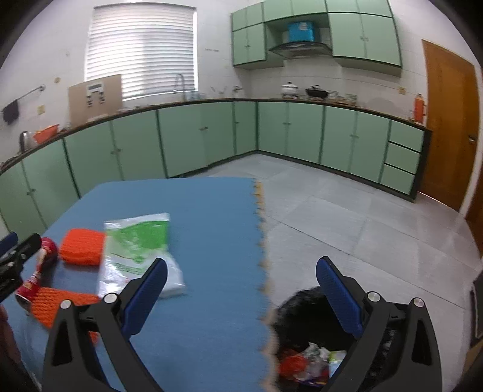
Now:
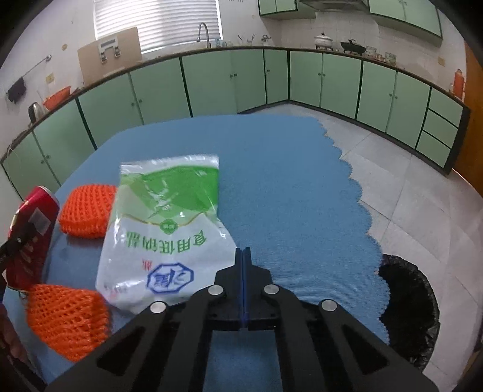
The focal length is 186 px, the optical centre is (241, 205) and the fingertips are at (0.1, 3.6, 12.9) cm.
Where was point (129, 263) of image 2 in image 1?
[116, 280]
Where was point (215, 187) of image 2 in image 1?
[167, 234]
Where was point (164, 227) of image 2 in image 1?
[136, 260]
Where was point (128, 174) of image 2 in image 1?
[111, 228]
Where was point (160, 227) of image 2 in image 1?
[133, 260]
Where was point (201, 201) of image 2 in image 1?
[158, 243]
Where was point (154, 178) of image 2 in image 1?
[127, 231]
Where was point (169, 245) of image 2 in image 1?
[137, 269]
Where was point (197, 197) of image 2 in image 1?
[155, 241]
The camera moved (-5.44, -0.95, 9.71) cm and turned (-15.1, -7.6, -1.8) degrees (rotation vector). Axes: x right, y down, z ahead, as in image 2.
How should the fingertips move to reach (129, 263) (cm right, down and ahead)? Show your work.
Match in image 1: (116, 280)
Lens distortion: too large to triangulate
Depth ≈ 11.4 cm
Right of the camera ≈ -8.3 cm
Down from the camera ≈ 4.2 cm
From the fingertips = (right, down, depth) - fingertips = (-8.3, 4.2, 11.4) - (0.1, 3.6, 12.9) = (-8.4, 0.6, -1.5) cm
Between the fingers? no
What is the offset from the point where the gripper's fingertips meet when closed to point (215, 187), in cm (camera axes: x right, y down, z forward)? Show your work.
Match in image 1: (167, 234)
Lens distortion: too large to triangulate
Depth ≈ 17.8 cm
Right of the camera = (x - centre x) · depth / focal length = (215 - 241) · 17.8 / 186 = -2.5 cm
Down from the camera = (y - centre y) · depth / focal length = (187 - 205) · 17.8 / 186 = -1.7 cm
From the fingertips = (right, down, depth) - fingertips = (-2.5, -1.7, 17.8) - (0.1, 3.6, 12.9) = (-2.6, -5.3, 4.9) cm
Between the fingers? no
